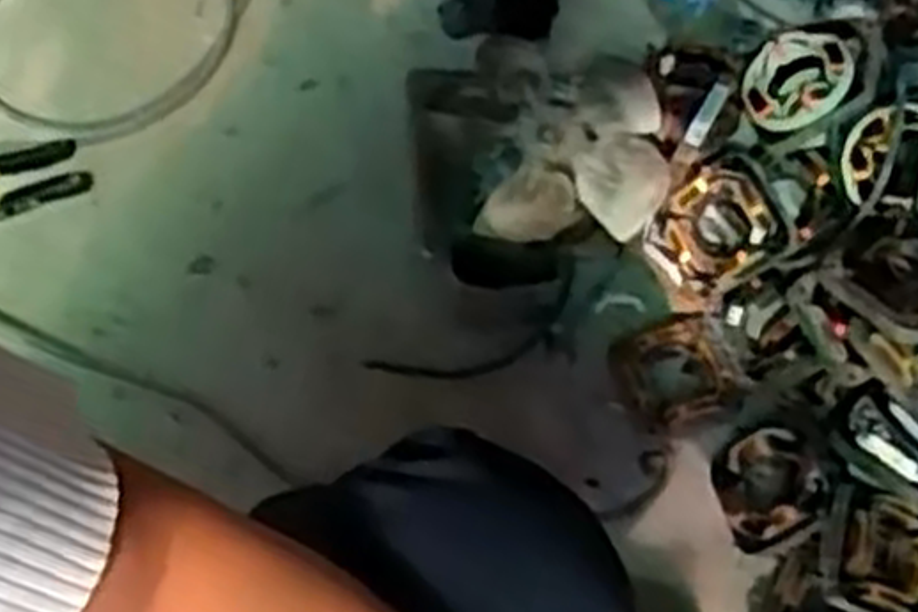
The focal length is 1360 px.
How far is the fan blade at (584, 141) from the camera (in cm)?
101.3
